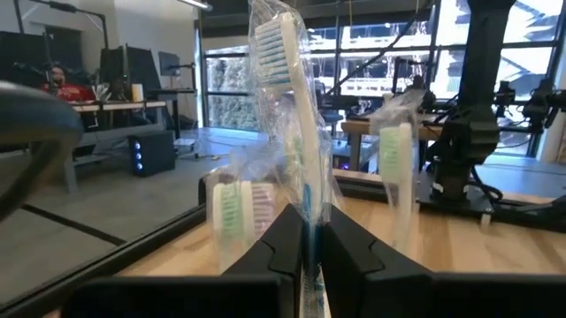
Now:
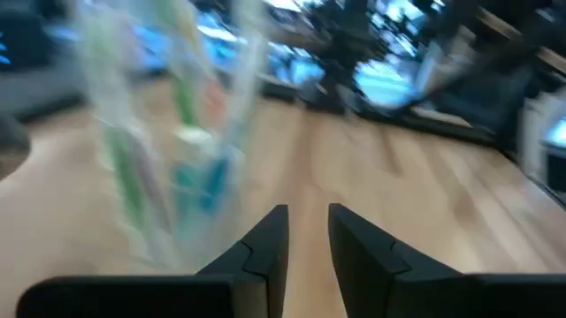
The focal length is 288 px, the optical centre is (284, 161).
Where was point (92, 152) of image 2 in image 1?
hidden
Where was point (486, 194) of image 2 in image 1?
out of view
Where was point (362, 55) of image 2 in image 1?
[488, 147]
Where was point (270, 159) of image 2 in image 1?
hidden
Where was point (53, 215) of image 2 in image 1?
out of view
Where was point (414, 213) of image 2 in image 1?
out of view
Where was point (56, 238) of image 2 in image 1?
out of view
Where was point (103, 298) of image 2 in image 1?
on the gripper
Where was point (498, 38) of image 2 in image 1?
out of view
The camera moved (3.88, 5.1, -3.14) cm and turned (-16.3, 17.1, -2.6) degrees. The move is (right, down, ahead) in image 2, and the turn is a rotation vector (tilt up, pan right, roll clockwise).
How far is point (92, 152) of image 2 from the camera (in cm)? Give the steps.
Match in image 1: hidden, so can't triangulate
Depth ~ 33.3 cm
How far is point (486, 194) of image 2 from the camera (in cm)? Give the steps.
Match in image 1: out of view, so can't triangulate
Depth ~ 40.5 cm
